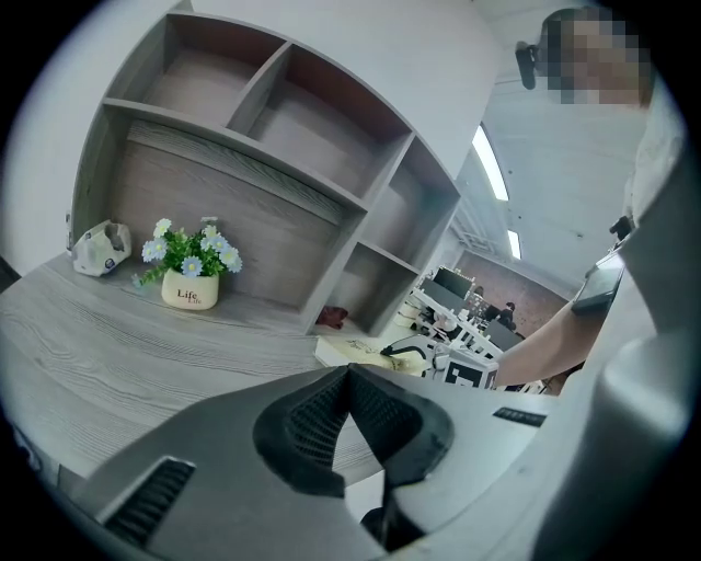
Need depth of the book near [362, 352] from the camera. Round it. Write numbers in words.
thirty-one centimetres
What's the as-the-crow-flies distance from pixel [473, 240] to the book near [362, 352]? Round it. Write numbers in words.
five hundred five centimetres
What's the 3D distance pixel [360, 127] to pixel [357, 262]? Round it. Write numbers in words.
thirty-nine centimetres
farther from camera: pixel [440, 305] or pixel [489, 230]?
pixel [489, 230]
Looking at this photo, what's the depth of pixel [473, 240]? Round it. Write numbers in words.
three hundred ninety centimetres
